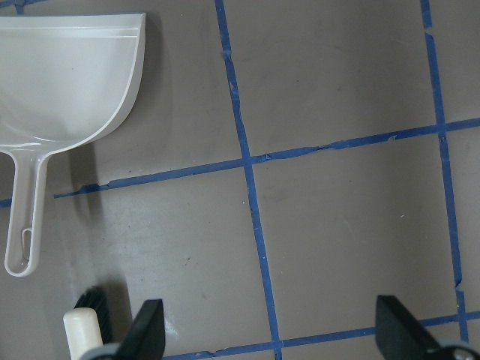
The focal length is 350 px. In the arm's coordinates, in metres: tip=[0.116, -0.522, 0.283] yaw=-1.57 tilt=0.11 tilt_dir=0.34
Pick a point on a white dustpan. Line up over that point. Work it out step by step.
White dustpan: at (70, 69)
Going straight down, the gripper lands at: (260, 224)
Offset right in the picture ≈ -0.228 m
Offset up in the picture ≈ 0.197 m
Picture right, in the arm's axes = (cos(yaw), sin(yaw)) = (cos(-1.57), sin(-1.57)) = (0.001, -1.000)
Picture up, in the arm's axes = (-sin(yaw), cos(yaw)) = (1.000, 0.001)
Move = offset right · picture right + offset up · picture up = -0.228 · (0.001, -1.000) + 0.197 · (1.000, 0.001) = (0.197, 0.228) m
Target = tip + move = (0.116, -0.522) + (0.197, 0.228) = (0.313, -0.294) m
Length of the move = √(0.197² + 0.228²) = 0.301 m
Lined up before moving (within 0.02 m)? 0.301 ≥ 0.02, so no
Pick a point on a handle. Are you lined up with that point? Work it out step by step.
Handle: at (22, 255)
Going straight down, the gripper lands at: (260, 224)
Offset right in the picture ≈ -0.249 m
Offset up in the picture ≈ -0.017 m
Picture right, in the arm's axes = (cos(yaw), sin(yaw)) = (cos(-1.57), sin(-1.57)) = (0.001, -1.000)
Picture up, in the arm's axes = (-sin(yaw), cos(yaw)) = (1.000, 0.001)
Move = offset right · picture right + offset up · picture up = -0.249 · (0.001, -1.000) + (-0.017) · (1.000, 0.001) = (-0.017, 0.249) m
Target = tip + move = (0.116, -0.522) + (-0.017, 0.249) = (0.099, -0.273) m
Length of the move = √((-0.017)² + 0.249²) = 0.250 m
Lined up (within 0.02 m)? 0.250 ≥ 0.02, so no
